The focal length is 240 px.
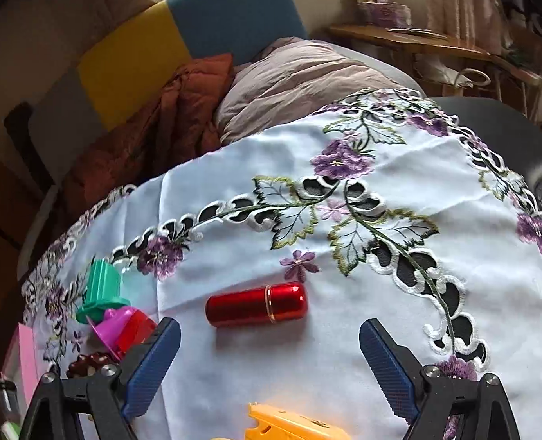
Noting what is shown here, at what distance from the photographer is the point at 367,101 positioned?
1.017 feet

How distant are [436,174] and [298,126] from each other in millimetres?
176

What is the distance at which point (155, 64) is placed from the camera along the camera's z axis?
1.912ft

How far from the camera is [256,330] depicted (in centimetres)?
15.8

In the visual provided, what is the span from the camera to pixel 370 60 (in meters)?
0.450

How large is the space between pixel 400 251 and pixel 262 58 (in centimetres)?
69.2

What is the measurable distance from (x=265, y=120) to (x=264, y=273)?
0.978ft

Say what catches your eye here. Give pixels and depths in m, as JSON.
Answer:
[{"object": "red metal cylinder", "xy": [257, 305], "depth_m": 0.147}, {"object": "orange clip", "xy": [298, 436], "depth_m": 0.088}]

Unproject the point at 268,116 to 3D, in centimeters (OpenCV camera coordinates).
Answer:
(-0.4, -18.0, 38.9)

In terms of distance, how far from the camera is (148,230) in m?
0.253

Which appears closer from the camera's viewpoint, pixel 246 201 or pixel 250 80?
pixel 246 201

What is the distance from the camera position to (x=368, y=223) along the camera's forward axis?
0.612 feet

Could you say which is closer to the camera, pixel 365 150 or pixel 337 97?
pixel 365 150

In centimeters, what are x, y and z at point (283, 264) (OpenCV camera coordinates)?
(0.9, 3.4, 18.4)

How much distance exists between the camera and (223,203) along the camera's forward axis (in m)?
0.245

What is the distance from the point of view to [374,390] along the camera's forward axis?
11.0 cm

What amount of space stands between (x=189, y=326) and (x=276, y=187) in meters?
0.151
